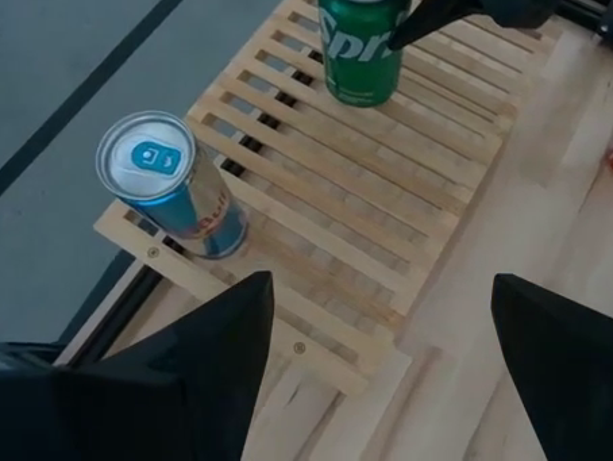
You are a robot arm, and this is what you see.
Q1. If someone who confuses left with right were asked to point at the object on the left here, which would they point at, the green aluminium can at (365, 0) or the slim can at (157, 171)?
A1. the green aluminium can

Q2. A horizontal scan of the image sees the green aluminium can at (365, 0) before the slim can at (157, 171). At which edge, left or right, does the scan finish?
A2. left

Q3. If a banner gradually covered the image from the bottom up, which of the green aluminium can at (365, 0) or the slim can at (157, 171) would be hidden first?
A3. the slim can

